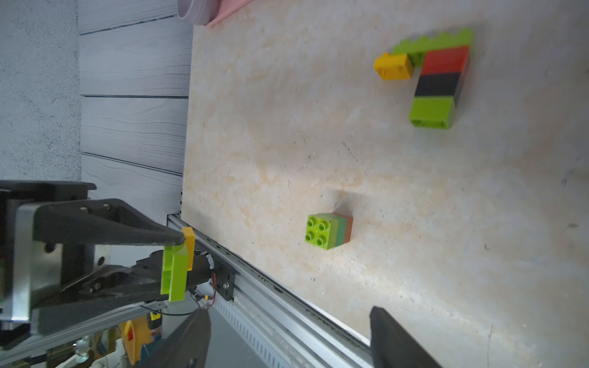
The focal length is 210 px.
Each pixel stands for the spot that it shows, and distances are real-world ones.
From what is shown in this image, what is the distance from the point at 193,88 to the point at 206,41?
0.385 feet

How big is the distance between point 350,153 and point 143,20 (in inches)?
26.44

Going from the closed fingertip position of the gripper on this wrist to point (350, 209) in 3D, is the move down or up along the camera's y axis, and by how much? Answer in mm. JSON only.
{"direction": "up", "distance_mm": 33}

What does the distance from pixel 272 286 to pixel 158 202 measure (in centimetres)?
50.6

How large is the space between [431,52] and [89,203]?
0.301 m

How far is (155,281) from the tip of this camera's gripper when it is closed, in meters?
0.123

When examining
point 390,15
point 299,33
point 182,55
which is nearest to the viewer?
point 390,15

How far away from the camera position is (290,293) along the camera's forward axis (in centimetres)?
35.1

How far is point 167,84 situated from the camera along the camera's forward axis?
60.8 centimetres

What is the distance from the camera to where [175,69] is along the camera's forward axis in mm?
611

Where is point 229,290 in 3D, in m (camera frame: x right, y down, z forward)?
(-0.129, 0.189, 0.439)

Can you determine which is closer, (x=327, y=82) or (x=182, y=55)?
(x=327, y=82)

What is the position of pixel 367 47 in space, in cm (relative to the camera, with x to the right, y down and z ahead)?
(9.6, -17.2, 25.6)

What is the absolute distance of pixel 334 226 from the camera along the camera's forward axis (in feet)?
0.779

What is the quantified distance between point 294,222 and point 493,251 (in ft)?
0.766

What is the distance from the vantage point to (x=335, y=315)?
289 mm

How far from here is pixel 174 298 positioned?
14.2 centimetres

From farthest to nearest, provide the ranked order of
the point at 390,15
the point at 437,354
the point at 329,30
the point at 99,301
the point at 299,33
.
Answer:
the point at 299,33, the point at 329,30, the point at 390,15, the point at 437,354, the point at 99,301

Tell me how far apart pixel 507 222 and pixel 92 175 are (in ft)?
2.656

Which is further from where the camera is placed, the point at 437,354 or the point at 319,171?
the point at 319,171

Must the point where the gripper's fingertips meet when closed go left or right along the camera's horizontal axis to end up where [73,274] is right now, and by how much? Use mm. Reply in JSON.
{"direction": "left", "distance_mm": 161}

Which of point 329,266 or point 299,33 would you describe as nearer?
point 329,266

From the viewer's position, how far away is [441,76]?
182mm

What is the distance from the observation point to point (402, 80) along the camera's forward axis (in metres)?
0.230

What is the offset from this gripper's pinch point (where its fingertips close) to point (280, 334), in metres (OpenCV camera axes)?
(-0.017, 0.171, 0.257)

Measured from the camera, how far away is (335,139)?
28.6cm

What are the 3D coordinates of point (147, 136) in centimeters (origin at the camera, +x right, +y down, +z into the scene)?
(-42.0, -16.0, 60.4)
